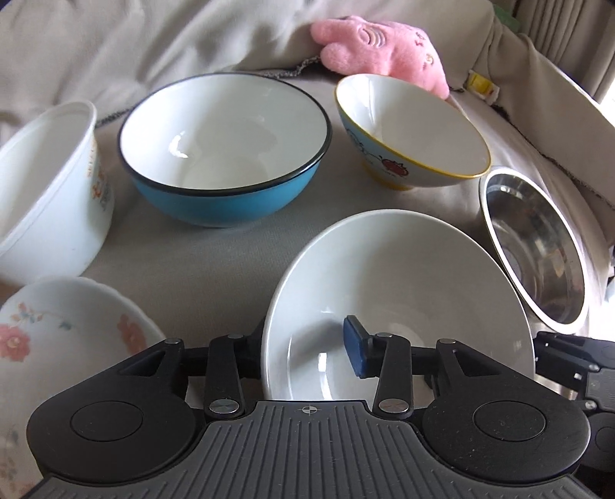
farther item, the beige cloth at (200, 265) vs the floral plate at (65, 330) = beige cloth
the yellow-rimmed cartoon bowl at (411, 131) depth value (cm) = 29.2
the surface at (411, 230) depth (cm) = 16.6
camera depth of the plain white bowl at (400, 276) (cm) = 18.3
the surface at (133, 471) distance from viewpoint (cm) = 3.5
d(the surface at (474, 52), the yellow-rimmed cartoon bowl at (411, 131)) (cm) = 47.2
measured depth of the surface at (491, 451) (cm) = 4.0
